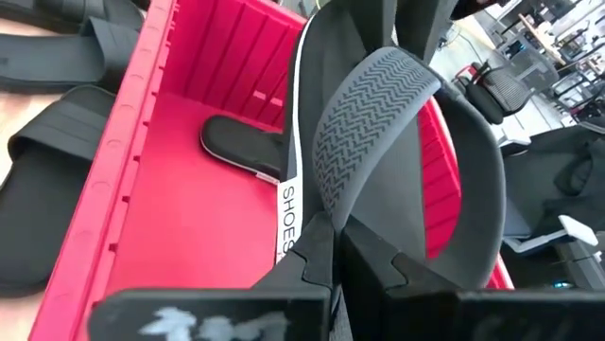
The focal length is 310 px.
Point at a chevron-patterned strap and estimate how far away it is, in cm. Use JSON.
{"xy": [388, 88], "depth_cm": 10.8}
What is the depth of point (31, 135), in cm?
30.0
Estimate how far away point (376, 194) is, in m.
0.157
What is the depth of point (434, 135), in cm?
48.2
